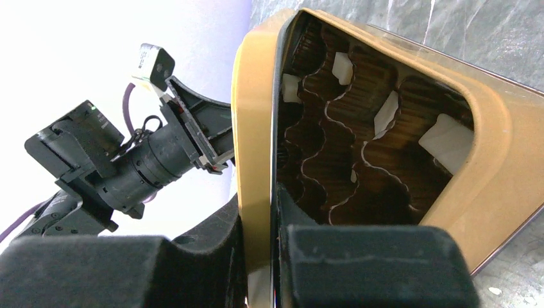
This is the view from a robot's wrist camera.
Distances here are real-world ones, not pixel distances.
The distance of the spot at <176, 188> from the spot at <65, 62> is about 13.5 inches.
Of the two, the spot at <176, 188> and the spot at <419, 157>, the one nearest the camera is the spot at <419, 157>.
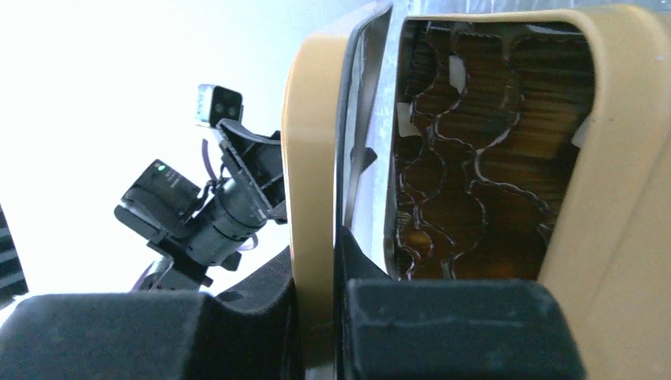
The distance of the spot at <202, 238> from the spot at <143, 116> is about 19.6 inches.
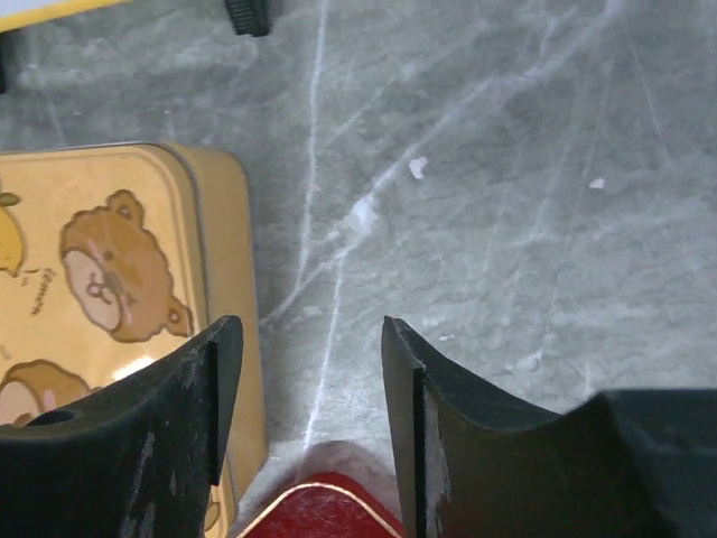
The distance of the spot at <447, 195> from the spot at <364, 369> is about 3.7 inches.
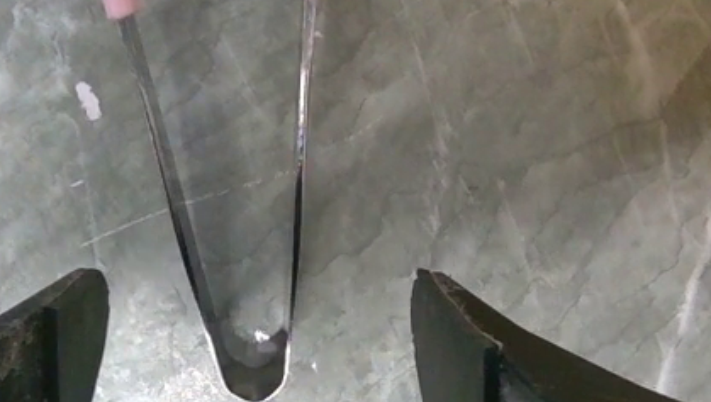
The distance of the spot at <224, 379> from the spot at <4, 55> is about 3.4 inches.
